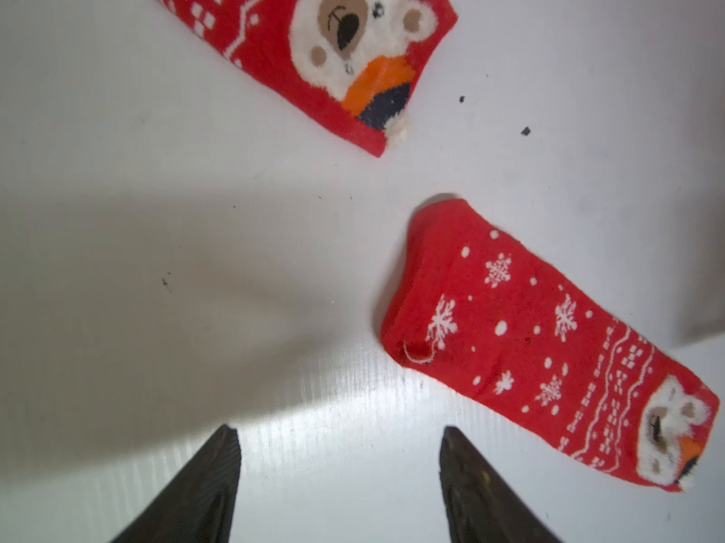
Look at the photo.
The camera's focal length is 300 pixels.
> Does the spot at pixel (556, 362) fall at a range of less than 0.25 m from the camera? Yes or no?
Yes
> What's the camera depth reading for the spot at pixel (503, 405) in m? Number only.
0.169
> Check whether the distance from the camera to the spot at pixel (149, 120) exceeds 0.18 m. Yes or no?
No
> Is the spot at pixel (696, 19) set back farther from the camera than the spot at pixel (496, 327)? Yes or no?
Yes
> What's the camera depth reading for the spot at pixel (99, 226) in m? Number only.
0.103
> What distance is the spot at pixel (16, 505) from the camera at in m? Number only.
0.098
